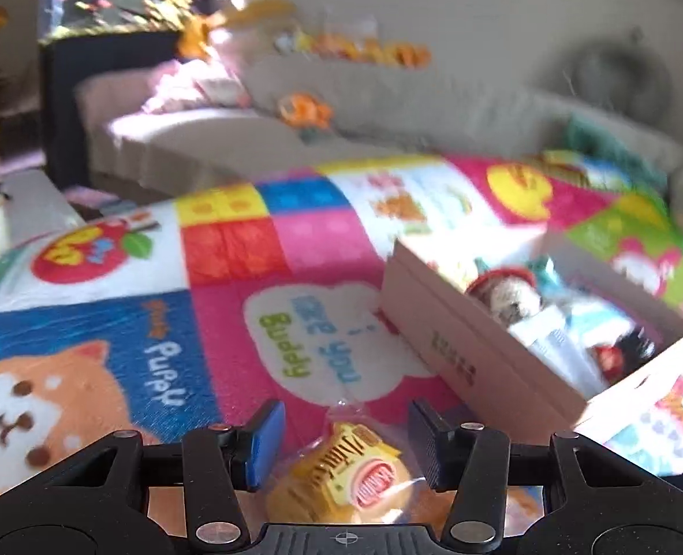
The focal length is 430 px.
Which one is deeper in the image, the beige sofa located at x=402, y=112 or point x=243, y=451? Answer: beige sofa located at x=402, y=112
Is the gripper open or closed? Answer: The gripper is open.
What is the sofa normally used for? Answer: Sitting and relaxing
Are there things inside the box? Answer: Yes, the box has several items in it.
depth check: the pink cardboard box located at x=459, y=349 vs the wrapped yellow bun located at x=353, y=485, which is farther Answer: pink cardboard box
